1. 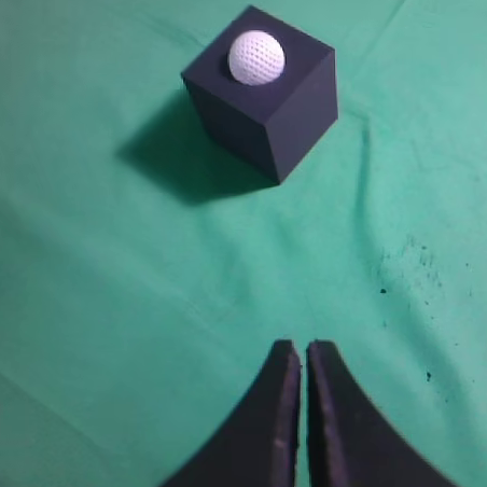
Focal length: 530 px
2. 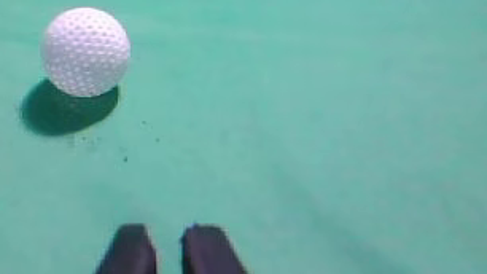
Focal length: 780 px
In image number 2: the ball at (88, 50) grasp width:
37 mm.
